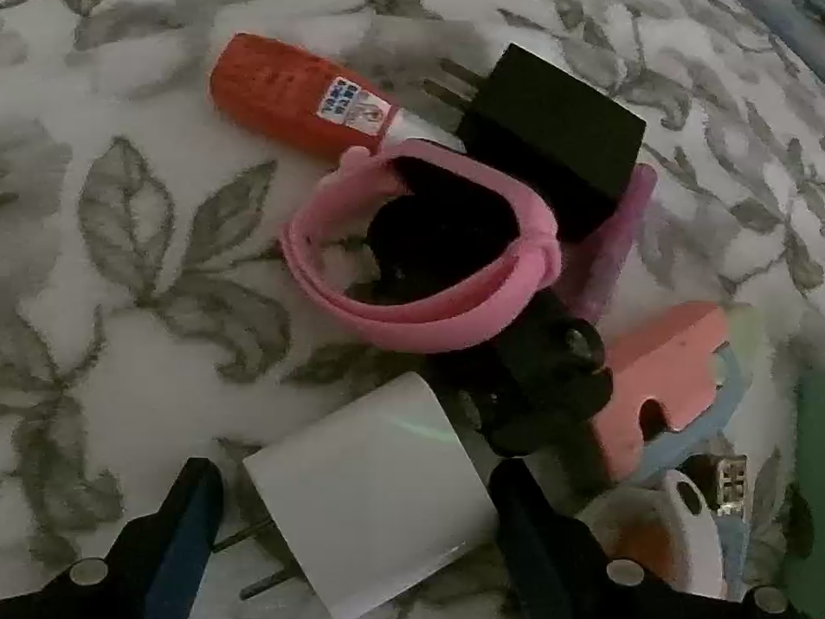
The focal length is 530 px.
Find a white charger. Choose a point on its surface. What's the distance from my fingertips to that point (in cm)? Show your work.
Where the fingertips would meet: pixel (349, 471), depth: about 13.1 cm
White charger: pixel (375, 497), depth: about 10.4 cm
Forward = object depth - fingertip depth = 10.4 - 13.1 = -2.7 cm
Right of the fingertips: about 0.5 cm
Down from the fingertips: about -0.2 cm
Total distance = sqrt(forward^2 + right^2 + down^2) = sqrt((-2.7)^2 + 0.5^2 + (-0.2)^2) = 2.8 cm
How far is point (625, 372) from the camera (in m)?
0.13
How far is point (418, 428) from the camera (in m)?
0.11
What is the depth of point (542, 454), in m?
0.14
